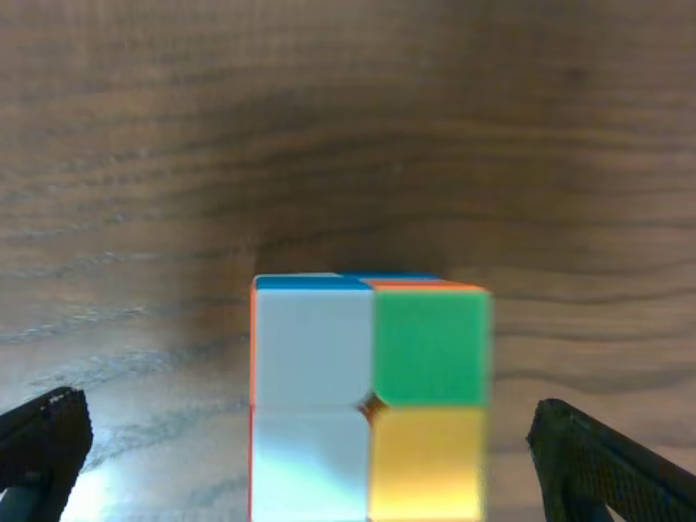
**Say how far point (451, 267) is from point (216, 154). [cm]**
Roughly 8.1 centimeters

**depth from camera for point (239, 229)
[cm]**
Roughly 14.1 centimeters

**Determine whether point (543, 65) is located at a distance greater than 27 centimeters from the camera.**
No

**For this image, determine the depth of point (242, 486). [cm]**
Roughly 14.3 centimeters

